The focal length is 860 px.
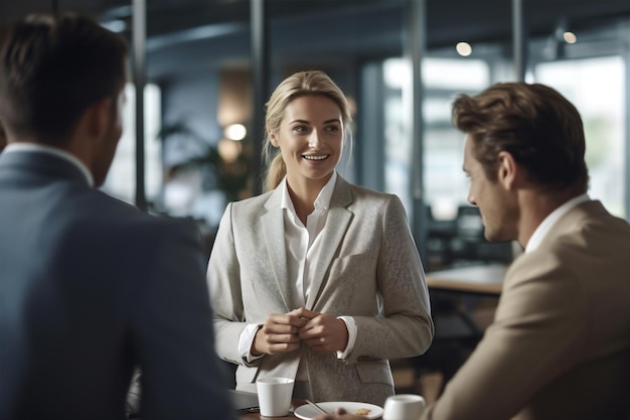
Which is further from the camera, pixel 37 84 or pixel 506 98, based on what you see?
pixel 506 98

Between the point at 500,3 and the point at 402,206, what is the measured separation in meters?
4.65

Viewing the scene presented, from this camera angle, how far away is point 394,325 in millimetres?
2422

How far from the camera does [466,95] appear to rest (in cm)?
185

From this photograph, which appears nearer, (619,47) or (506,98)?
(506,98)

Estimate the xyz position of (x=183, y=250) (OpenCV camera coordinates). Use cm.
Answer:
(-19, 6, 127)

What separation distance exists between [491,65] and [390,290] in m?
4.72

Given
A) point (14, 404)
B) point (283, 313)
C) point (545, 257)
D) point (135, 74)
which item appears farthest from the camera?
point (135, 74)

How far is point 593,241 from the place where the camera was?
5.59 feet

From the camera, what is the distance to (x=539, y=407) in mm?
1693

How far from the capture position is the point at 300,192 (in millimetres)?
2582

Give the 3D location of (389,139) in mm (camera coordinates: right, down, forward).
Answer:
(601, -564, 6895)

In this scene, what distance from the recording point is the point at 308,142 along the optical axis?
2.50 meters

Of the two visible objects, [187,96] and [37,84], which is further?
[187,96]

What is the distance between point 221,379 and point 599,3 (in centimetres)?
602

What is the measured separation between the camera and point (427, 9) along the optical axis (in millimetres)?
6871

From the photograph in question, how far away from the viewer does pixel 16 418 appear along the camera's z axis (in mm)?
1233

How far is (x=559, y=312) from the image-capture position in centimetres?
161

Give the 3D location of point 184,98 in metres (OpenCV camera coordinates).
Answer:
(-1.00, -0.86, 6.62)

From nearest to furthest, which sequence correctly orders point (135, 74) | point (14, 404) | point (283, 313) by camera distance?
point (14, 404)
point (283, 313)
point (135, 74)

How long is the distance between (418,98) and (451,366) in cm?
214

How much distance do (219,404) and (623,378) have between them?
2.91 feet

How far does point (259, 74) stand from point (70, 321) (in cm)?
521
